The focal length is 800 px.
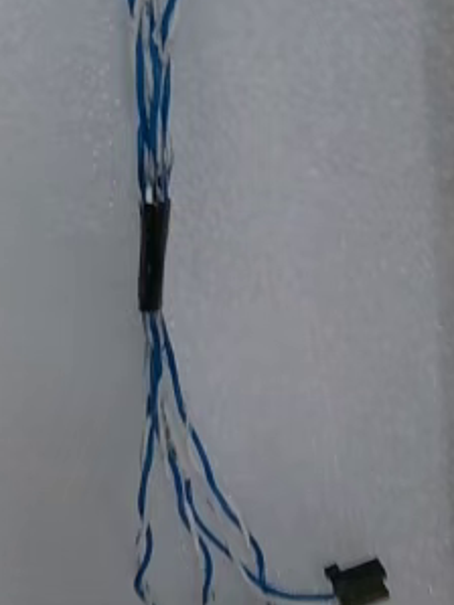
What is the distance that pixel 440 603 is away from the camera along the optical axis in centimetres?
17.4

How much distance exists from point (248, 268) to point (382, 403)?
38 millimetres

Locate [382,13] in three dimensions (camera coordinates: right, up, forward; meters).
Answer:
(0.024, 0.046, 0.131)

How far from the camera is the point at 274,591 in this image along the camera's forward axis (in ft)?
0.547

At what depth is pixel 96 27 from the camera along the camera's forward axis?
0.124m

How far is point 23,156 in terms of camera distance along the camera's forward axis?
0.129m

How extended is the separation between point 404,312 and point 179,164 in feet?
0.162

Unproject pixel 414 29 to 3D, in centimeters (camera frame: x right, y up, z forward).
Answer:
(3.0, 4.4, 13.3)

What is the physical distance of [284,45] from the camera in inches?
5.13

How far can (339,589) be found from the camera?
6.49 inches

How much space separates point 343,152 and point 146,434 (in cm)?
6.2

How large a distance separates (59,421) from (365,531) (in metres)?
0.066

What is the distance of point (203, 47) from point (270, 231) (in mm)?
33

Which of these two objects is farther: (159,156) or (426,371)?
(426,371)

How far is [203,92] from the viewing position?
13.1 cm

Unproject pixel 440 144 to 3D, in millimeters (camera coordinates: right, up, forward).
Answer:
(35, 27, 140)

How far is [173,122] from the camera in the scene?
5.17 inches

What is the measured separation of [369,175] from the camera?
140mm

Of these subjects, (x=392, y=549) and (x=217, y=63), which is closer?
(x=217, y=63)

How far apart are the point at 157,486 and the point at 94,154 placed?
0.213 feet

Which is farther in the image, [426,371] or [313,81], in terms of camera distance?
[426,371]
